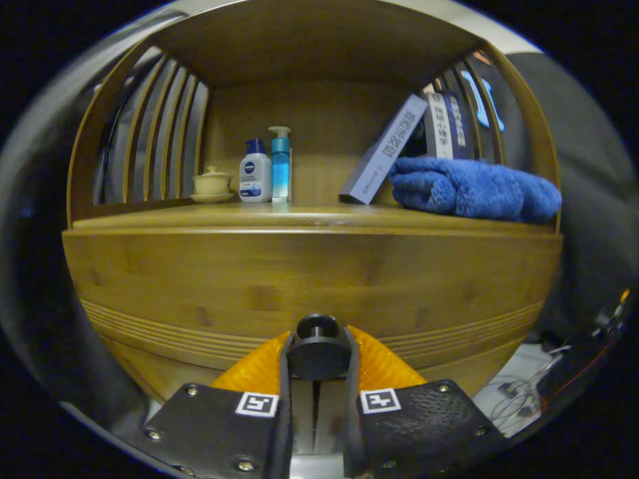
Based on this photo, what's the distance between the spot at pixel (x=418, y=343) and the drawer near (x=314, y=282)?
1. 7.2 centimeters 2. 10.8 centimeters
2
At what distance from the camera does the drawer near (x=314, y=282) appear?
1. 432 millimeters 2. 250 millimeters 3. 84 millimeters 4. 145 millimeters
4
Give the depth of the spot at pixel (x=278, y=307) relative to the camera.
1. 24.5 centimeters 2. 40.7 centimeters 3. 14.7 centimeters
3
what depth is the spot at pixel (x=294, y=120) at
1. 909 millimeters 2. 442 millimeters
2
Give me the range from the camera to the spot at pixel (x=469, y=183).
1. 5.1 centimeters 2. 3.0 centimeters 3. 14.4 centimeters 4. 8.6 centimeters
3
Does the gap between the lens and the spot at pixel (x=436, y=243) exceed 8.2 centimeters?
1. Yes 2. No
1
